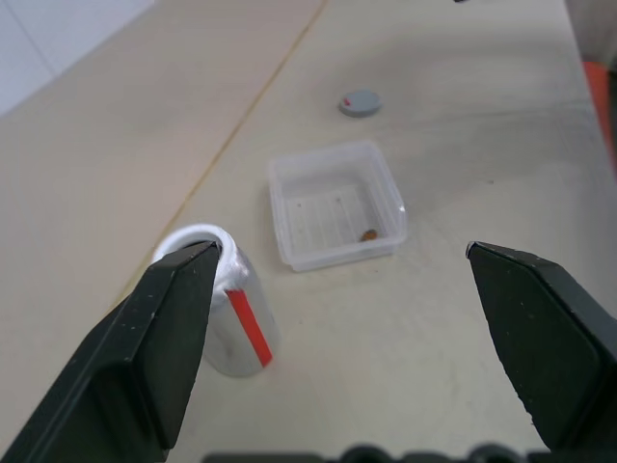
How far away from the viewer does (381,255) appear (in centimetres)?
29.3

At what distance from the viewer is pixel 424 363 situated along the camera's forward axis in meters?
0.237

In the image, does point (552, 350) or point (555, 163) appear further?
point (555, 163)

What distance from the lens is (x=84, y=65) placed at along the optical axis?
22.86 inches

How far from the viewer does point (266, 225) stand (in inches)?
12.82

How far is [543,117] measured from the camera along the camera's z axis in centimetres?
37.9

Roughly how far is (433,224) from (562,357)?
24.8 centimetres

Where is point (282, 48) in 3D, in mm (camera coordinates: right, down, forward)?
(-36, -263, 537)

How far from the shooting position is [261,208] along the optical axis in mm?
340

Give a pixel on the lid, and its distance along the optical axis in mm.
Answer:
[359, 102], 427 mm

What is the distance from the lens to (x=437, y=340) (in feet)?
0.804

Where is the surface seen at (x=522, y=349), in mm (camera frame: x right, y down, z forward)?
(45, 24, 79)

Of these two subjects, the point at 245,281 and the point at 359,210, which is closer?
the point at 245,281

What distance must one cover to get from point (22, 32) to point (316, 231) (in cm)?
53.8

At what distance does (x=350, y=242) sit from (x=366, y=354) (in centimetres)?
9.2

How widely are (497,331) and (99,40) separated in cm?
76.4

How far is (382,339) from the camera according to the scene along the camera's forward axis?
0.250 meters
